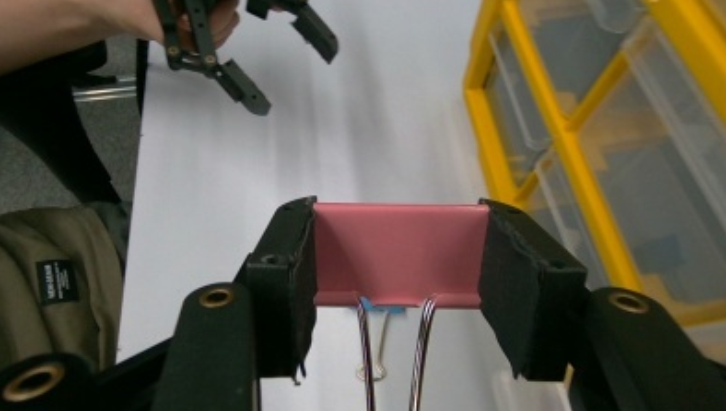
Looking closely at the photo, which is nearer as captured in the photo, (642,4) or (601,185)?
(642,4)

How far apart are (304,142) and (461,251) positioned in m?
0.312

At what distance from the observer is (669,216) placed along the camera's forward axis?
0.588 ft

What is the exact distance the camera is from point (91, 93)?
1249 mm

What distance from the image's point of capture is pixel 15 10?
1.022ft

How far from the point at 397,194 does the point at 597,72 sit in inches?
7.34

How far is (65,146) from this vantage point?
1.601 feet

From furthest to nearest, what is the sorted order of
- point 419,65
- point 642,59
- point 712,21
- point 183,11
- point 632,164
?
point 419,65, point 183,11, point 632,164, point 642,59, point 712,21

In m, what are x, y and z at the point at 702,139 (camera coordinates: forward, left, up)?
(0.149, -0.126, 0.025)

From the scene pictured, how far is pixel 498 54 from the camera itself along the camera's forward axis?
0.306 m

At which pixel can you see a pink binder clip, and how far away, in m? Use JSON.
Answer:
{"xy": [395, 253], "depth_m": 0.092}

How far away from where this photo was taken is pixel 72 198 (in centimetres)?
108.3

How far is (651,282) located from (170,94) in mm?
429

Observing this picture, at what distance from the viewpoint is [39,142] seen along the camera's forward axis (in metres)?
0.470

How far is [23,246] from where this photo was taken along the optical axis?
0.388m

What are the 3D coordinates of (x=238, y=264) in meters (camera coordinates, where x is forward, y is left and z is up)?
(0.331, 0.103, -0.049)

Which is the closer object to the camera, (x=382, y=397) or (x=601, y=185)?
(x=601, y=185)

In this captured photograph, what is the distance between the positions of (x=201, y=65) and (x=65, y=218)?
320 mm
